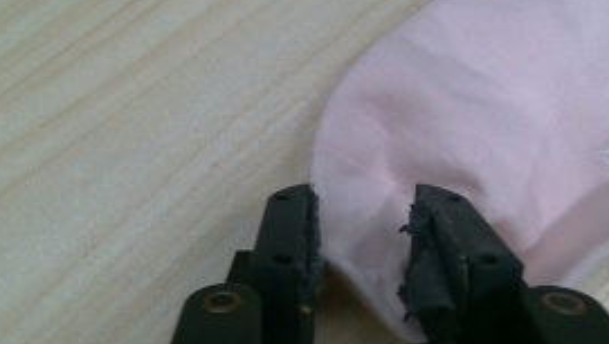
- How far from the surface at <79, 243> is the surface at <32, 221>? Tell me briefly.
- ~1.3 cm
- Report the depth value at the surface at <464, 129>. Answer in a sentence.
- The surface at <464, 129> sits about 9.7 cm away.
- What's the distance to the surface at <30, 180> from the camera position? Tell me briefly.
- 11.6 cm or so.
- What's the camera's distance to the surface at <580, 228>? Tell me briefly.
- Roughly 9.4 cm from the viewpoint.
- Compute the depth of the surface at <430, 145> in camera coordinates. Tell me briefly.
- 9.7 cm from the camera.
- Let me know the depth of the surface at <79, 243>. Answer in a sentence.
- The camera is 11.2 cm from the surface at <79, 243>.
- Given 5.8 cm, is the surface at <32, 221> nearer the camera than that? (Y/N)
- N.
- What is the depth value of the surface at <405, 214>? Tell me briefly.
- 9.3 cm from the camera.
